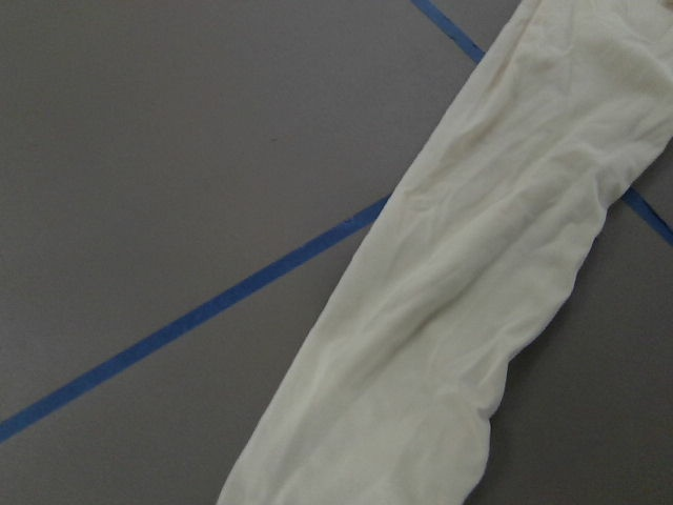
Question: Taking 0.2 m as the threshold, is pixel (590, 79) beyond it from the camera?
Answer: Yep.

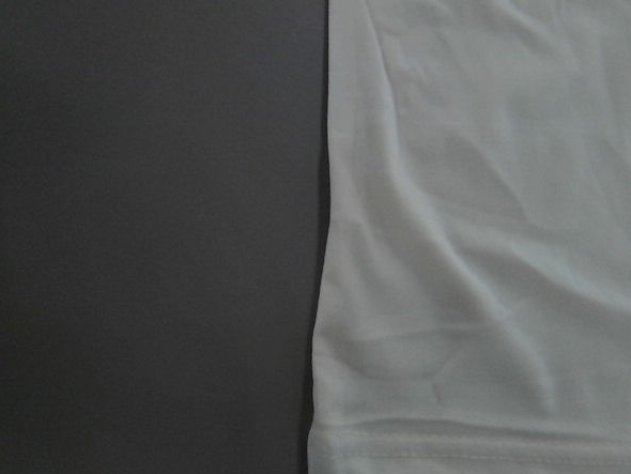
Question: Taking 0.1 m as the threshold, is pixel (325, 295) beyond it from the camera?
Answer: Yep.

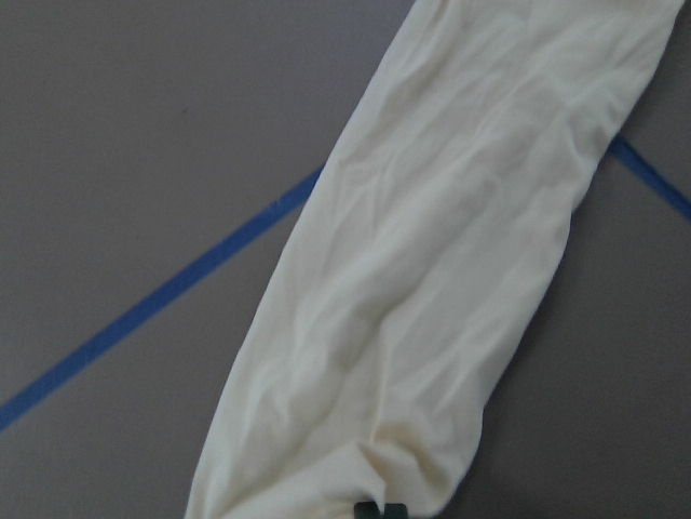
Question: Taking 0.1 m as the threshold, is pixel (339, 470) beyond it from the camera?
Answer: Yep.

